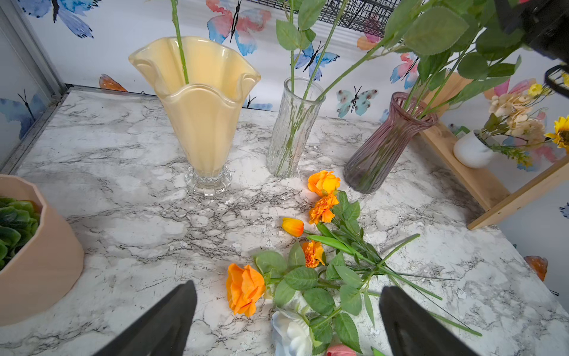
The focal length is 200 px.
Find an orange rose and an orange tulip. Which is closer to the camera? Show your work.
Orange rose: at (246, 282), depth ≈ 28.1 cm
Orange tulip: at (293, 225), depth ≈ 37.0 cm
Comparison: 28.1 < 37.0
Closer: orange rose
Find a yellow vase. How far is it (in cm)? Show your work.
Location: (202, 104)
Opposite edges: (171, 124), (254, 85)
Size in the image = √((254 − 171)² + (124 − 85)²) = 92 px
True size ≈ 11.8 cm
Distance from the camera = focal length × true size ÷ size in the image = 200 × 11.8 ÷ 92 = 25.7 cm
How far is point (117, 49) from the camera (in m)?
0.455
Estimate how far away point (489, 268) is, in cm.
46.9
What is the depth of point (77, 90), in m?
0.483
